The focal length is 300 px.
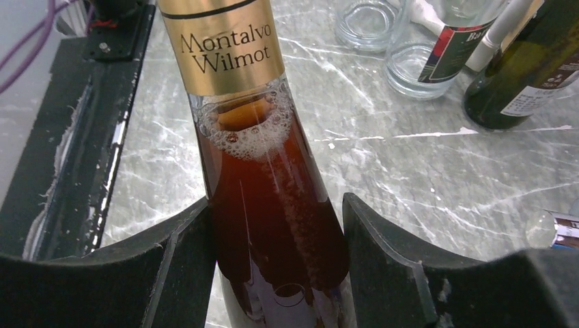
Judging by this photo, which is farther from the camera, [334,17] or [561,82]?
[334,17]

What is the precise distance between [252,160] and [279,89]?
2.3 cm

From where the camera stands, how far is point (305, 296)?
110 mm

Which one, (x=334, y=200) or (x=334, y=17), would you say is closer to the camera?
(x=334, y=200)

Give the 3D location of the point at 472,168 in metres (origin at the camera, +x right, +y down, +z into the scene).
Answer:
(0.201, 0.007, 0.334)

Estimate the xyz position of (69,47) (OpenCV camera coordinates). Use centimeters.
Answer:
(-33.1, -16.9, 43.0)

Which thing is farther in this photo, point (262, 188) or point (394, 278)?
point (262, 188)

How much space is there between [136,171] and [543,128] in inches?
19.24

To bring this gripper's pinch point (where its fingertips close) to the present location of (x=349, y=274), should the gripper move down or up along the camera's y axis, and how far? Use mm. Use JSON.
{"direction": "down", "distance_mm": 30}

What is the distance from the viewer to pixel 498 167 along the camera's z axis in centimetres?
33.4

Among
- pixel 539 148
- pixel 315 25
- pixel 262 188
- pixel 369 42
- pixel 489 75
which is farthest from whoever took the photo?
pixel 315 25

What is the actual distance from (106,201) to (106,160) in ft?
0.177

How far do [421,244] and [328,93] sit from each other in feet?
1.057

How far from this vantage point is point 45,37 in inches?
17.39

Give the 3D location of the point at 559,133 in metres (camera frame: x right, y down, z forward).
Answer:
(0.315, -0.035, 0.349)

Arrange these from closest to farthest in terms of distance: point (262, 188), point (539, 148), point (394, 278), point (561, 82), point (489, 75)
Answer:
point (394, 278), point (262, 188), point (561, 82), point (489, 75), point (539, 148)

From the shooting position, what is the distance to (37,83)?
0.405 meters

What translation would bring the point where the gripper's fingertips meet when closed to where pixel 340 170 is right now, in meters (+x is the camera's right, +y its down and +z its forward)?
(0.058, -0.010, 0.189)

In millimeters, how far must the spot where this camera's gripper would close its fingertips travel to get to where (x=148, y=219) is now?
236

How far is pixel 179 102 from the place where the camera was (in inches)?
15.26

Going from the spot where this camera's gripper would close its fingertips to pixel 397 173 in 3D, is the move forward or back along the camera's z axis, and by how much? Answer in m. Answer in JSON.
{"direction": "forward", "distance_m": 0.185}

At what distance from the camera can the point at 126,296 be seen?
64mm

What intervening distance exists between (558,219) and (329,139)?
219 millimetres

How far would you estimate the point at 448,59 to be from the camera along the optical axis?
1.012 ft

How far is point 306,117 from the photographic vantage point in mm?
368

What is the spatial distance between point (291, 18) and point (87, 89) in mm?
304

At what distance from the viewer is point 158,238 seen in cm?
8.7
